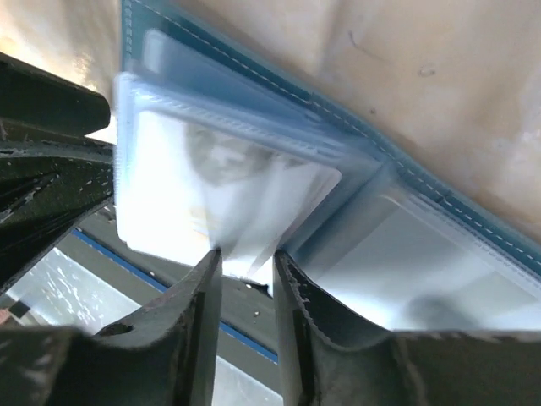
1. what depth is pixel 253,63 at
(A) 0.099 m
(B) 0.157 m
(A) 0.099 m
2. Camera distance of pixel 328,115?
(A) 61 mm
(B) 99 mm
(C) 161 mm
(B) 99 mm
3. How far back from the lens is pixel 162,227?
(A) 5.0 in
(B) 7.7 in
(A) 5.0 in
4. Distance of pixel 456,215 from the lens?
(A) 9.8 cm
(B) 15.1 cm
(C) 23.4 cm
(A) 9.8 cm
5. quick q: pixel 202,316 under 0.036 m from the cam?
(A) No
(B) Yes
(A) No
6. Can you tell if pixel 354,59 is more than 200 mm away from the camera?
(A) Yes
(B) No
(B) No
